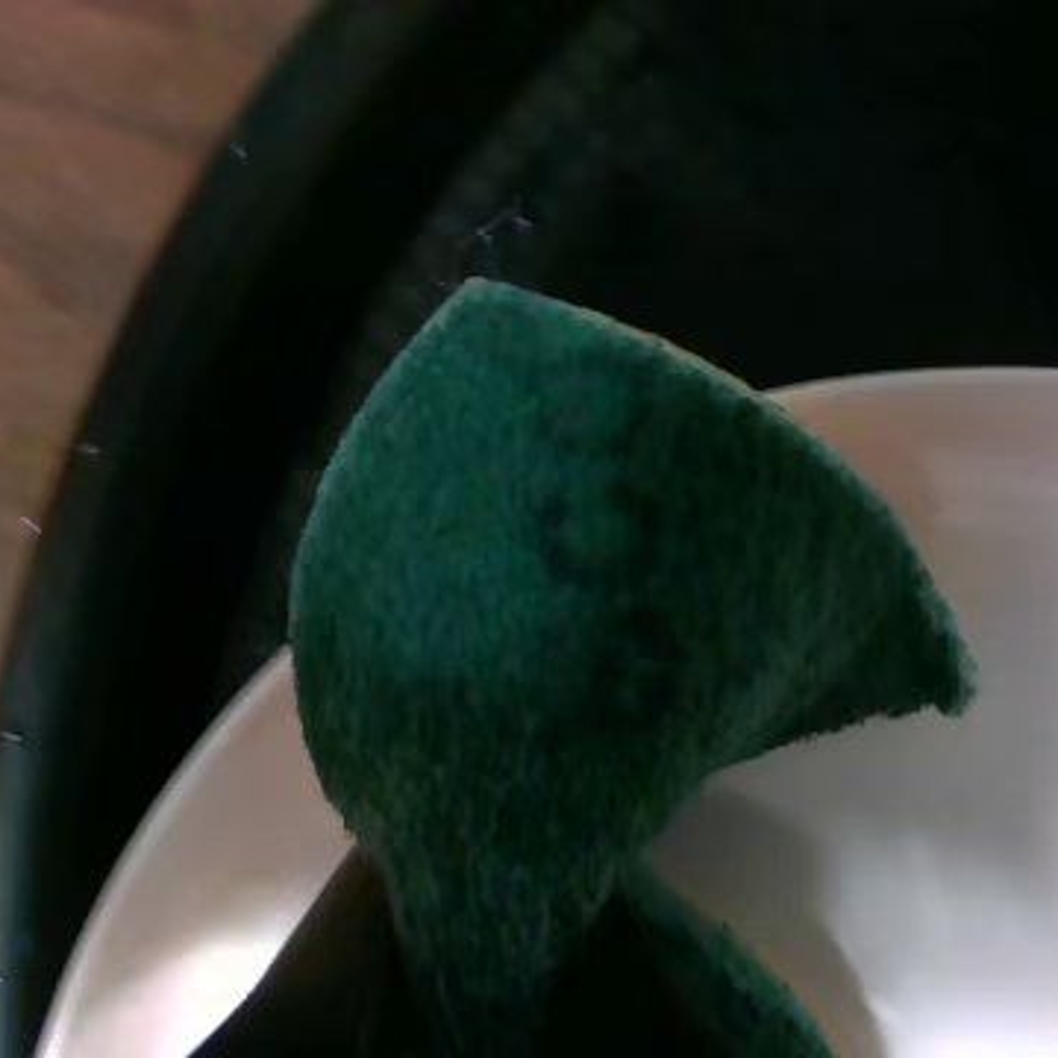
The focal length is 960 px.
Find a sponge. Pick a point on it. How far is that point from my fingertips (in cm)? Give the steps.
Where the fingertips would meet: pixel (462, 869), depth ≈ 9.5 cm
Sponge: pixel (583, 648), depth ≈ 8.0 cm
Ahead = object depth − fingertip depth = 8.0 − 9.5 = -1.5 cm
Right of the fingertips ≈ 1.0 cm
Down from the fingertips ≈ -2.4 cm
Total distance = √(ahead² + right² + down²) = √((-1.5)² + 1.0² + (-2.4)²) = 3.0 cm
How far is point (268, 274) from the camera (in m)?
0.112
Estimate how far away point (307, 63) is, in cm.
11.1
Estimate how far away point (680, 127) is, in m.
0.115
